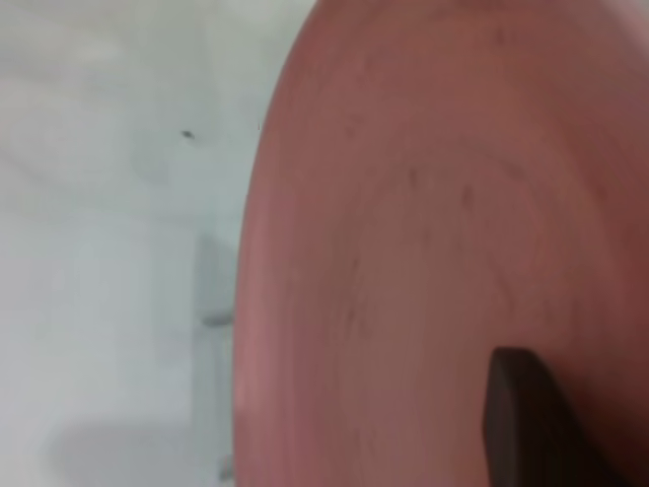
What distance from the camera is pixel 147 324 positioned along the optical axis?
359 mm

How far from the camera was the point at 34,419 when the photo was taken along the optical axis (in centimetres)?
32.5

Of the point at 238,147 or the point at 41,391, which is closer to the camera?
the point at 41,391

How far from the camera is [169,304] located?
36.7cm

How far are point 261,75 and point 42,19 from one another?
0.140 metres

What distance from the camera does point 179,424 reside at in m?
0.353

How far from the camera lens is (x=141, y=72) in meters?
0.396

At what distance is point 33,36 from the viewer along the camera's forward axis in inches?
14.79

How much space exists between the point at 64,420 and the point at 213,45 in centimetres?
25.5

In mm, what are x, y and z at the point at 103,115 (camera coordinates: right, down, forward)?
(-132, -82, 380)

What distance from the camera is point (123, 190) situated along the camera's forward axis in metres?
0.373

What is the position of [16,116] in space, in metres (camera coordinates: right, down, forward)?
(-0.175, -0.077, 0.360)

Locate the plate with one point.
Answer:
[426, 253]

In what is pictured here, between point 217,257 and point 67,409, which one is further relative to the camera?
point 217,257

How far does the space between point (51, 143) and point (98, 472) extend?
187mm

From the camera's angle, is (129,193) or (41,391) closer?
(41,391)

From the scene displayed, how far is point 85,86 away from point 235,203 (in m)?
0.114

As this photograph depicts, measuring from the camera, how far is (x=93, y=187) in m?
0.367
